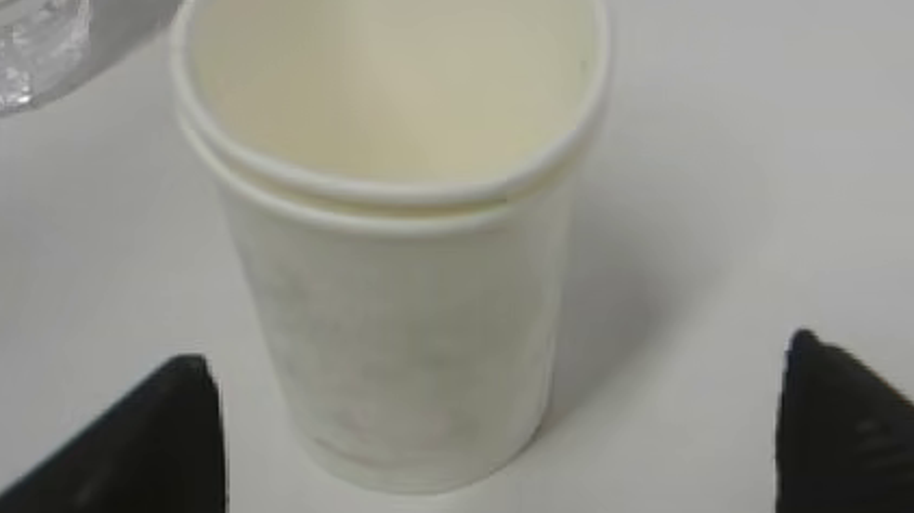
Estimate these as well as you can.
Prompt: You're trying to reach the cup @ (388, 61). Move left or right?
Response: left

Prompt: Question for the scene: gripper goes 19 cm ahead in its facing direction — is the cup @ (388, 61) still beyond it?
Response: no

